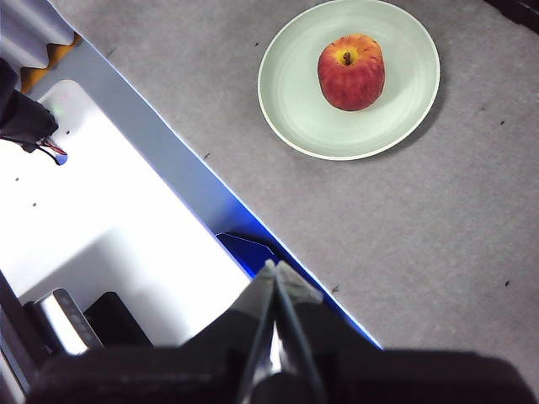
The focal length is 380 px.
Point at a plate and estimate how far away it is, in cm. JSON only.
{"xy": [322, 130], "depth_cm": 43.6}
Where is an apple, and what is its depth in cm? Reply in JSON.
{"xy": [350, 62], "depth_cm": 37.6}
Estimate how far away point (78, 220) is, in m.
0.466
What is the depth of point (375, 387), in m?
0.053
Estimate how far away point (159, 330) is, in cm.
41.4
